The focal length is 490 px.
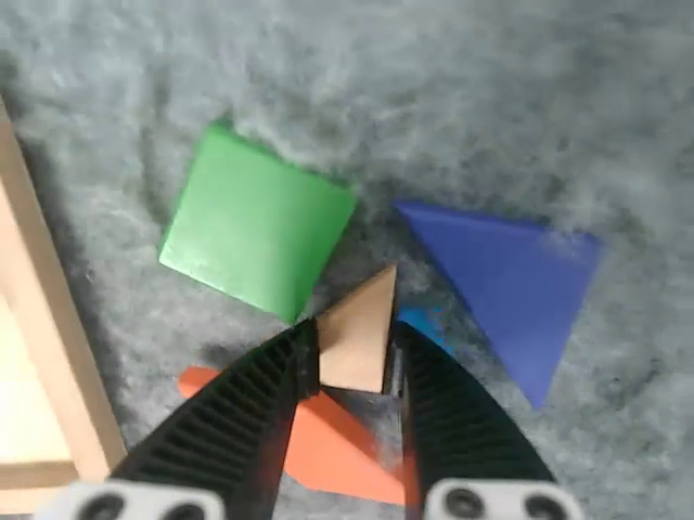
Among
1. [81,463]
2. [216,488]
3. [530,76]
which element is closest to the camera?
[216,488]

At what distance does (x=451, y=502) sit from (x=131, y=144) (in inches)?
3.90

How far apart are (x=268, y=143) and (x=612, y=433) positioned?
0.122m

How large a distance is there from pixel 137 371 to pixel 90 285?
27 millimetres

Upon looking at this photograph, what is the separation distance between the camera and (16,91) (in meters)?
0.110

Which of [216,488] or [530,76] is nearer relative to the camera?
[216,488]

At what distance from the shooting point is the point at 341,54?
4.08 inches

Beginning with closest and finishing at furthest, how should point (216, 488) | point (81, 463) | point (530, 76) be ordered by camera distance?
point (216, 488) → point (530, 76) → point (81, 463)

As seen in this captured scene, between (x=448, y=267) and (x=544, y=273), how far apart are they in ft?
0.073

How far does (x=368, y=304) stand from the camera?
0.116m

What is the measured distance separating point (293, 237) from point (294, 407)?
39mm

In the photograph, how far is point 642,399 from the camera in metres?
0.134

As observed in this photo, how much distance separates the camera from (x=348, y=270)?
0.123m

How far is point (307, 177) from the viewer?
106mm

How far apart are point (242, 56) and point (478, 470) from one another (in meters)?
0.093

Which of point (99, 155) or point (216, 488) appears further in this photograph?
point (99, 155)

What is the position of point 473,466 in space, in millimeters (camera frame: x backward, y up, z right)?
(-82, -35, 19)

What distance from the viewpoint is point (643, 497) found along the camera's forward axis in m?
0.148

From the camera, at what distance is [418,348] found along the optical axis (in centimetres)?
11.4

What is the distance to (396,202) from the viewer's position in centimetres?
11.3

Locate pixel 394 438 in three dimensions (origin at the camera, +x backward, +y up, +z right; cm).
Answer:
(-14.0, -5.1, 1.0)

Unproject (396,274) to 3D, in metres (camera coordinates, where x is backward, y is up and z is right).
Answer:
(-0.123, -0.004, 0.010)

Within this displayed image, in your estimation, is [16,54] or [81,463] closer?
[16,54]
